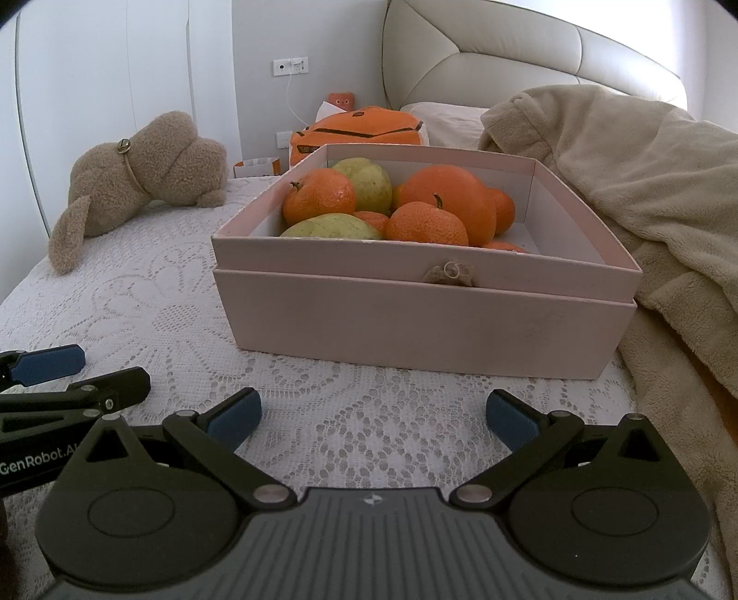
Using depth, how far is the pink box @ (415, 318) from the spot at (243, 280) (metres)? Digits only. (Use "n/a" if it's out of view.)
0.08
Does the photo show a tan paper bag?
no
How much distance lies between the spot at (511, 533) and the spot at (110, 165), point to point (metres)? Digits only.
0.43
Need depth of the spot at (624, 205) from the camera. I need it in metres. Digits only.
0.18
